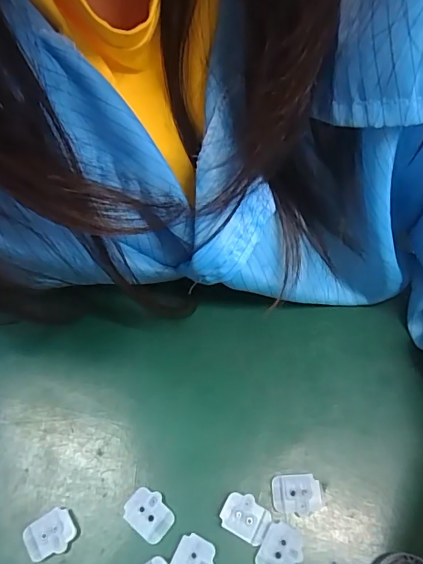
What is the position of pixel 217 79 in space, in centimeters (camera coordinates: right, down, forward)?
(0.3, -8.5, 19.1)

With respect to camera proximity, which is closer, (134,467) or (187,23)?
(187,23)

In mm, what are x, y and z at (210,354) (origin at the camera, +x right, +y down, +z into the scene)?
(0, 39, 242)

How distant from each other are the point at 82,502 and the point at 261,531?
0.083 meters

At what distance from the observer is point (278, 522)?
7.91 inches

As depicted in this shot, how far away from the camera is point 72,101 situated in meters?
0.180

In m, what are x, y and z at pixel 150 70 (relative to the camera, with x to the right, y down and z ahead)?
(-0.028, -0.097, 0.209)

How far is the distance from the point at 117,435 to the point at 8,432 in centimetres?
5.4

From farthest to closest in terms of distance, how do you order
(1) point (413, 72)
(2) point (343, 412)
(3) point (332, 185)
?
(2) point (343, 412)
(3) point (332, 185)
(1) point (413, 72)

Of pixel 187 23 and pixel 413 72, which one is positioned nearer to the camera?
pixel 413 72

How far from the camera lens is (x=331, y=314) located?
24.8 cm

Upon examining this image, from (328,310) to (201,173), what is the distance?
0.360 ft

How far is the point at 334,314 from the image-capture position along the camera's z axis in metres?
0.248

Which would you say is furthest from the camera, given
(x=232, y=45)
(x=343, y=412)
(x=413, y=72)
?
(x=343, y=412)

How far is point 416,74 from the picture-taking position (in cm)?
14.4

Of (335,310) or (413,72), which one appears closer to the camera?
(413,72)

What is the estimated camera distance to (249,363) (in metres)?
0.240

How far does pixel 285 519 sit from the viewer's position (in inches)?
7.89

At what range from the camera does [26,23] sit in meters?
0.162

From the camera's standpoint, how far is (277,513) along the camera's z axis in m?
0.203

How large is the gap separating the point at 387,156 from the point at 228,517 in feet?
0.547

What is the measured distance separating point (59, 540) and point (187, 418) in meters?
0.077
